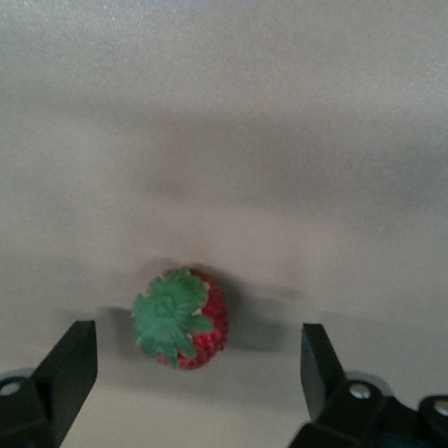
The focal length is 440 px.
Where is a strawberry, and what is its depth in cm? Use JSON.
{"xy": [181, 316], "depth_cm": 14.0}
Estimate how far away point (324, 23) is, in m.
0.135
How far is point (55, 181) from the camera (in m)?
0.150
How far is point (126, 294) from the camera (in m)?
0.160
